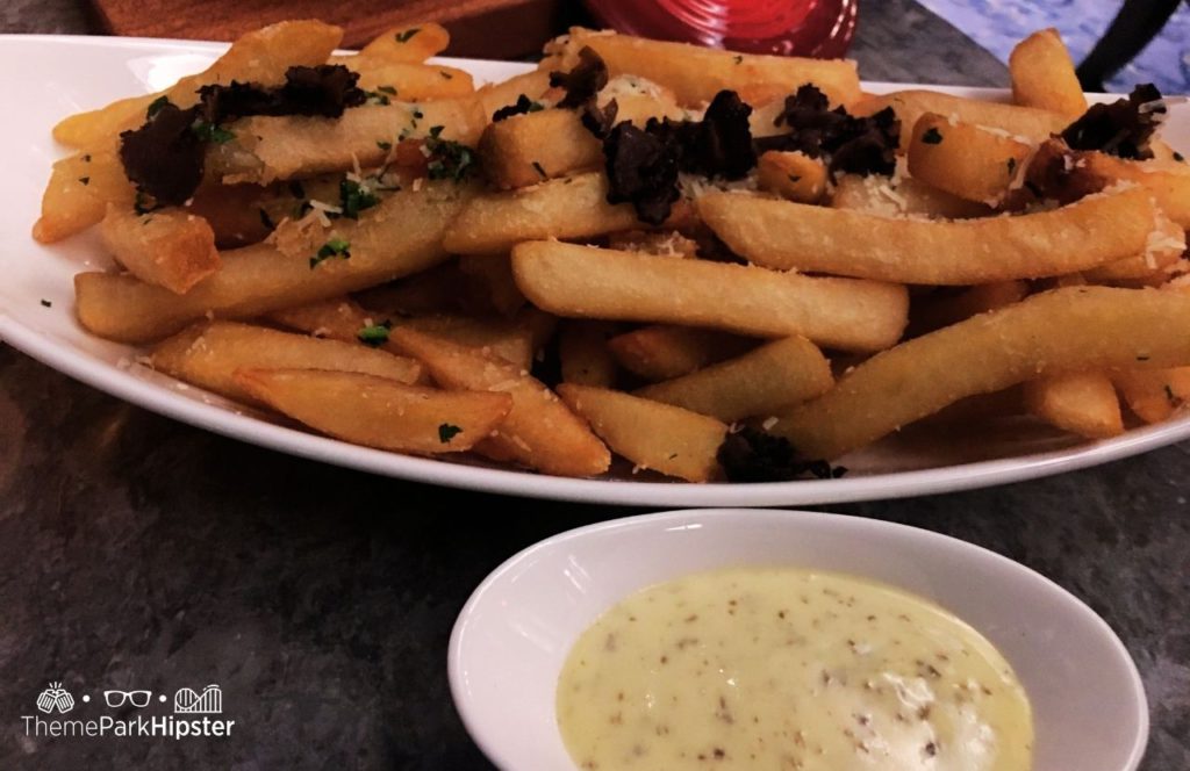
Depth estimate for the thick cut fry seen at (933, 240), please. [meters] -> 0.286 m.
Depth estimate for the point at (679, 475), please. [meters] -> 0.280 m.
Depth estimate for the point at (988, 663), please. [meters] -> 0.248 m.
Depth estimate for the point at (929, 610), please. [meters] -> 0.252 m.
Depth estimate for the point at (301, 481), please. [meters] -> 0.309 m.
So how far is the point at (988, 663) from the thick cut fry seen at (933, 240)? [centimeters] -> 8.1 cm.
